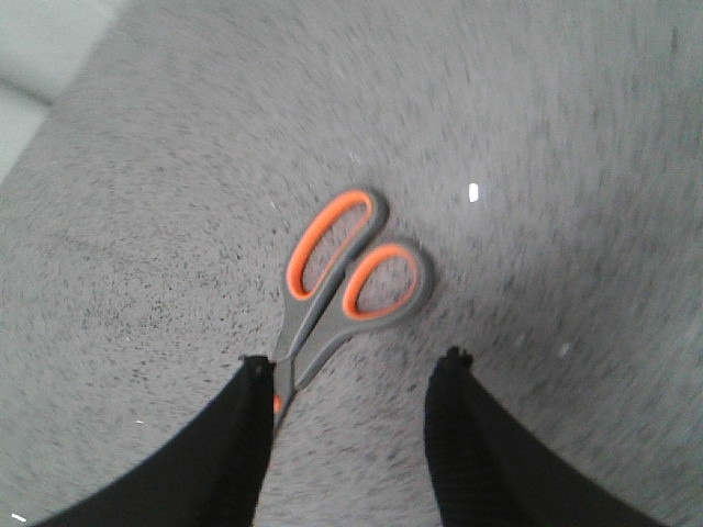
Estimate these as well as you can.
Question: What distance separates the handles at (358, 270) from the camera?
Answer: roughly 26.5 cm

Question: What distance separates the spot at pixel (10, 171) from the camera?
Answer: roughly 45.7 cm

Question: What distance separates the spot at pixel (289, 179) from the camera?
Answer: roughly 31.5 cm

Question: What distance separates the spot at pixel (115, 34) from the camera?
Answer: roughly 43.8 cm

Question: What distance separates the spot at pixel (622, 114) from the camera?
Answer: roughly 23.6 cm

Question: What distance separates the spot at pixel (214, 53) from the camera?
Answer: roughly 37.5 cm

